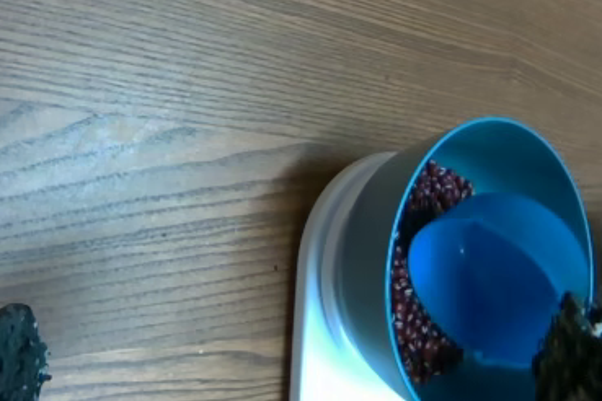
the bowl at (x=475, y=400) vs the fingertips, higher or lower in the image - lower
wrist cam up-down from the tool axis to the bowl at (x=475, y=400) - down 19 centimetres
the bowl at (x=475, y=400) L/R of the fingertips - right
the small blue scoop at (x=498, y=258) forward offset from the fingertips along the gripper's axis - 16 centimetres
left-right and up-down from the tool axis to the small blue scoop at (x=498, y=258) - right 11 centimetres, down 11 centimetres
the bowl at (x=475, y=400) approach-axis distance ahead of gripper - 13 centimetres
